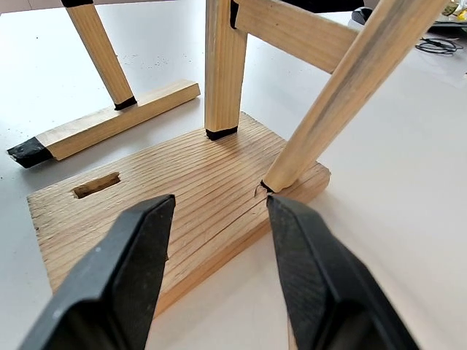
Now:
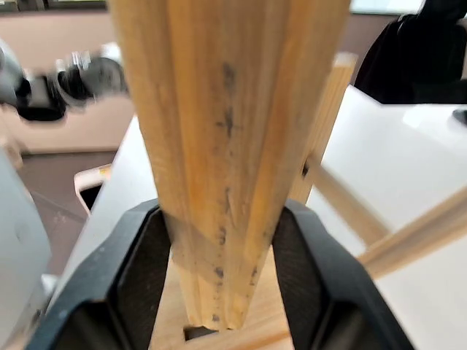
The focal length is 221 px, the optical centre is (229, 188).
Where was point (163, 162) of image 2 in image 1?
moved
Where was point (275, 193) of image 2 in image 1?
moved
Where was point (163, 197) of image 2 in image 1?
moved
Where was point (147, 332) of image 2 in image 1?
on the gripper
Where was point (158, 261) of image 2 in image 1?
on the gripper
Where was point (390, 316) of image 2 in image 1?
on the gripper
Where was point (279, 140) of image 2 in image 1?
moved
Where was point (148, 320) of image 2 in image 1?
on the gripper
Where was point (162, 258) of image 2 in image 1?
on the gripper
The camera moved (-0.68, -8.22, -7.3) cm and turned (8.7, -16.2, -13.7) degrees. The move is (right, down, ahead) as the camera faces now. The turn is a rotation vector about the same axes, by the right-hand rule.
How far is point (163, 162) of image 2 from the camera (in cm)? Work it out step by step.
In image 1: it moved, so can't triangulate
Depth by eye ~ 6.5 cm
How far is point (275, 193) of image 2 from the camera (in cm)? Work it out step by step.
In image 1: it moved, so can't triangulate
Depth by eye ~ 6.8 cm
